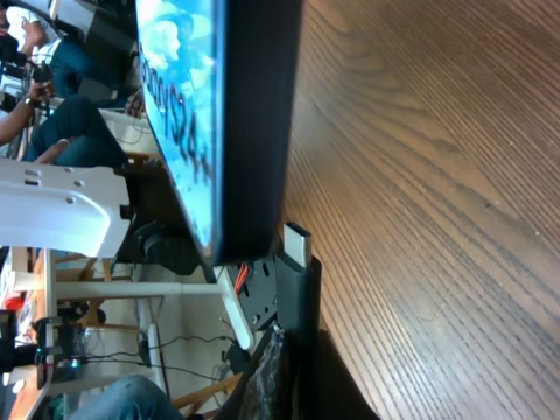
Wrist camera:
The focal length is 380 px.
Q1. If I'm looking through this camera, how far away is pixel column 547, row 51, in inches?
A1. 9.4

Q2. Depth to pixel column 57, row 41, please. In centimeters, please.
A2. 345.0

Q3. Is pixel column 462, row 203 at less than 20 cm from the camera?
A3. No.

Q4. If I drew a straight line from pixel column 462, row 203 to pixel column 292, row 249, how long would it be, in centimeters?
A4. 22.5

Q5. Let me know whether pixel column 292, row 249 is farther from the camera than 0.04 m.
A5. Yes.

